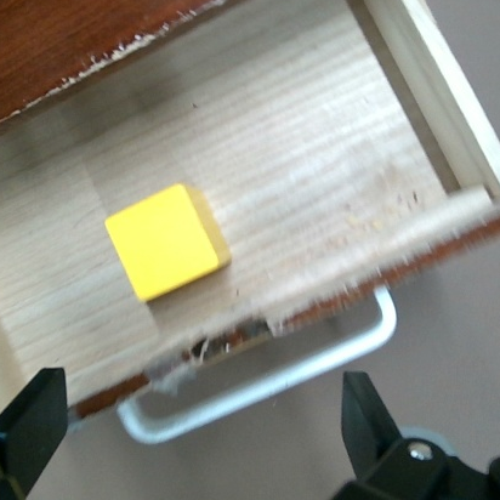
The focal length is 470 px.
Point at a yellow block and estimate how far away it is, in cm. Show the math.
Location: (166, 239)
Endpoints: (148, 197), (187, 284)
Size in pixels = sqrt((187 - 148)^2 + (284 - 197)^2) = 95 px
Real size ≈ 5.1 cm
Depth = focal length * real size / size in pixels = 470 * 5.1 / 95 = 25.2 cm
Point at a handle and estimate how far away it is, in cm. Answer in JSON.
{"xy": [273, 385], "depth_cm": 26.0}
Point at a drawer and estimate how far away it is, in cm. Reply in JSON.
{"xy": [310, 151], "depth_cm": 28.9}
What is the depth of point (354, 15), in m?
0.29
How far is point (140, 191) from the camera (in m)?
0.30
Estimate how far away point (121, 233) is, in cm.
25.3
